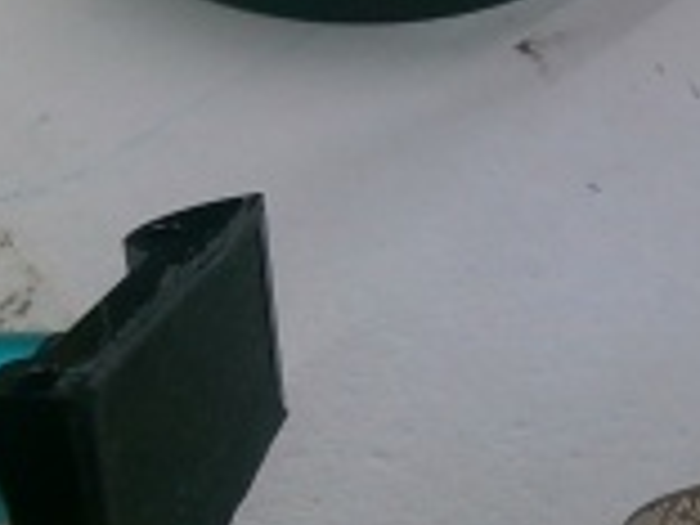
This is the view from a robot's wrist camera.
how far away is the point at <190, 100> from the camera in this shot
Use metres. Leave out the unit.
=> 0.215
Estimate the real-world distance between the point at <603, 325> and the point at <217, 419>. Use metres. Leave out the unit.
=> 0.094
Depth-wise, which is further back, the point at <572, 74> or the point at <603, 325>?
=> point at <572, 74>
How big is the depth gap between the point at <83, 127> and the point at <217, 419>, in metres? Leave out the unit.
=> 0.117
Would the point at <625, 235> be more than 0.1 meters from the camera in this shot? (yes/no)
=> Yes.
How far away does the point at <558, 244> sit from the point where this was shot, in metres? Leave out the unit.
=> 0.182
